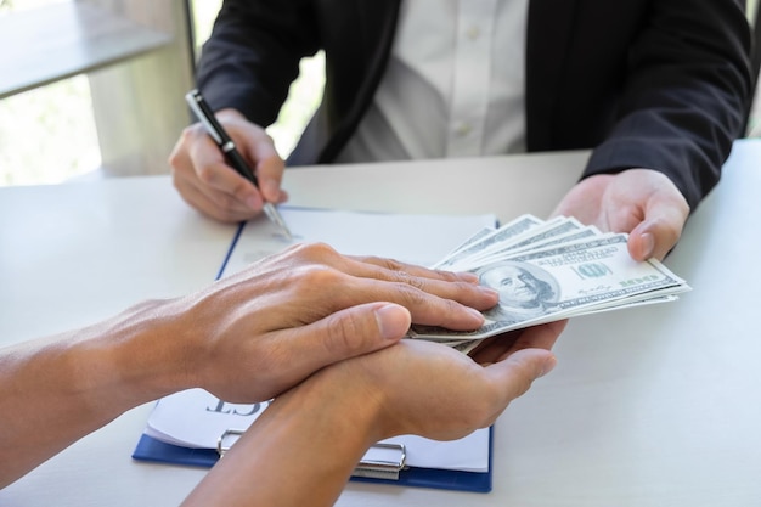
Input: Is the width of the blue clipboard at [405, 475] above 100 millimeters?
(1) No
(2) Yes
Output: (2)
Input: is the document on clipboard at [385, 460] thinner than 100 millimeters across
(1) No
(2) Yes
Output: (1)
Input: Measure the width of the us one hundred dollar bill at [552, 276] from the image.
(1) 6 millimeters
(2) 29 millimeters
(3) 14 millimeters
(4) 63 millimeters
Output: (4)
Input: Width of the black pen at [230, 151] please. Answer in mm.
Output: 10 millimeters
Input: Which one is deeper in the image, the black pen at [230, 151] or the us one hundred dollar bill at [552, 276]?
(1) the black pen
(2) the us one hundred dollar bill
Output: (1)
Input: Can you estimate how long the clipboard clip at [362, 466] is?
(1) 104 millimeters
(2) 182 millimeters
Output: (1)
